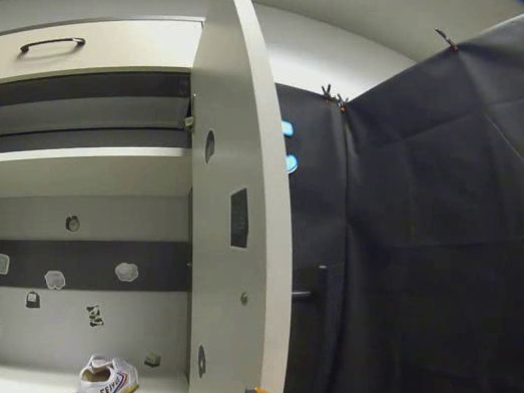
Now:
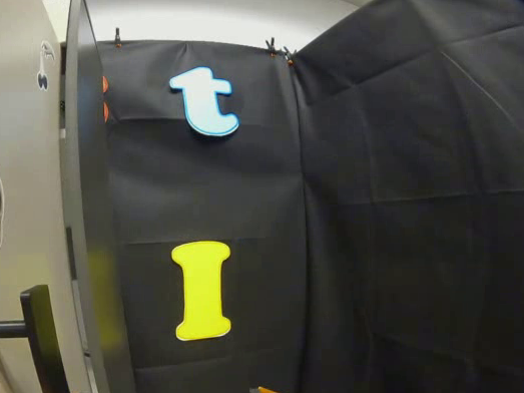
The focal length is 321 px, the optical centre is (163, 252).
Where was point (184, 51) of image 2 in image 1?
hidden
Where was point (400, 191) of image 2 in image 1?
[434, 236]
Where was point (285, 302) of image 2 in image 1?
[319, 331]
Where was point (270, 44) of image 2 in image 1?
[325, 90]
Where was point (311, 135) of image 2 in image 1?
[356, 180]
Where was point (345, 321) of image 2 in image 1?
[373, 350]
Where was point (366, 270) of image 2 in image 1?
[398, 304]
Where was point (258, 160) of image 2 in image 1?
[309, 201]
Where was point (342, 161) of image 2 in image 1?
[384, 206]
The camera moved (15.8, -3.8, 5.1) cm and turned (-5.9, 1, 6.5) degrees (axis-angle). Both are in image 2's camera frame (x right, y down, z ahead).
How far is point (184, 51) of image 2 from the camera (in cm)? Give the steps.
Same point in image 1: hidden, so can't triangulate
Estimated depth ≈ 90.8 cm
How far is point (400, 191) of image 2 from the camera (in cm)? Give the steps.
Same point in image 1: (434, 236)
Lens distortion: too large to triangulate
Estimated depth ≈ 59.9 cm
